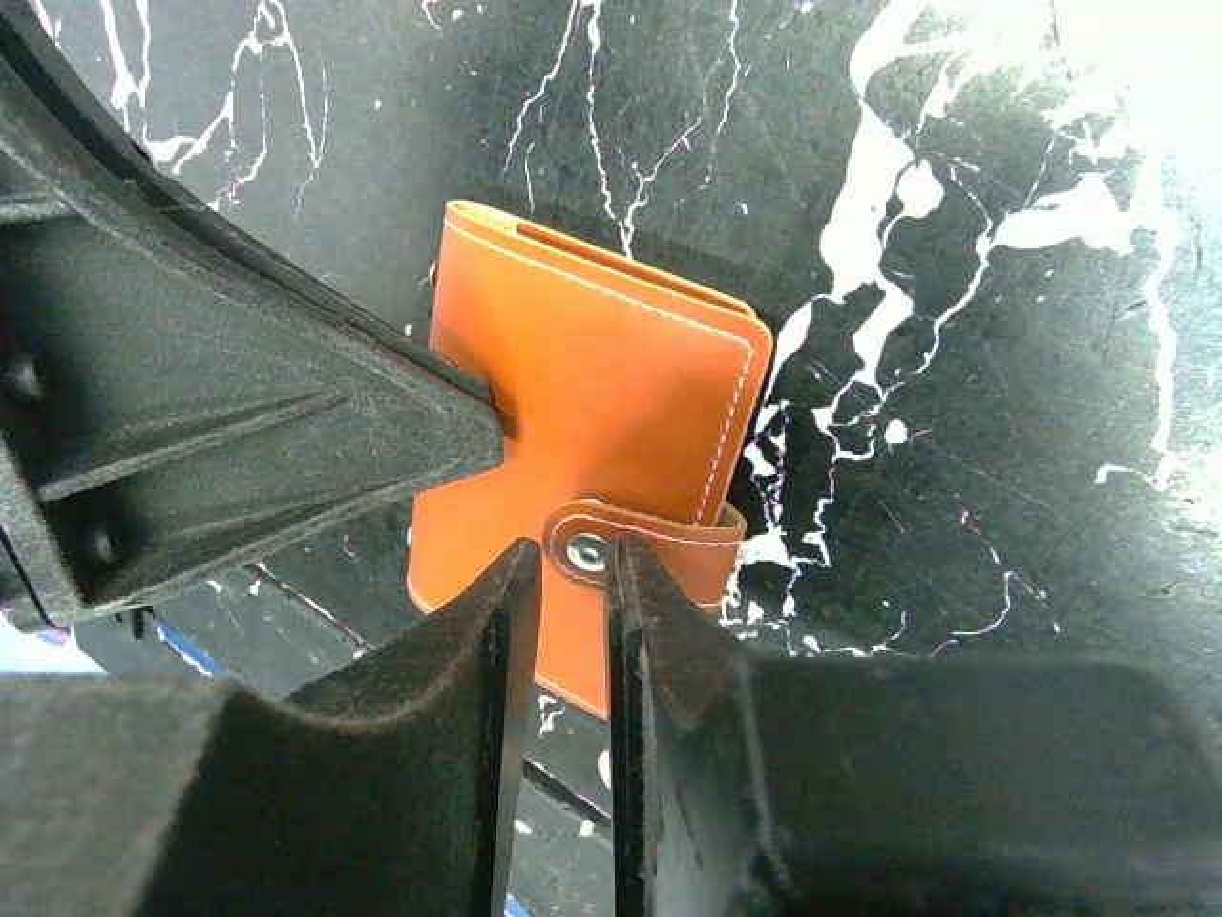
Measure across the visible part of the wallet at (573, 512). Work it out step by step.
Physical size ≈ 10.3 cm
Endpoints: (547, 687), (612, 255)
Size in pixels = √((612 − 547)² + (687 − 255)²) = 437 px
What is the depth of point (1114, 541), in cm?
13.1
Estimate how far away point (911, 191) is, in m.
0.127
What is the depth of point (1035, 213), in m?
0.120
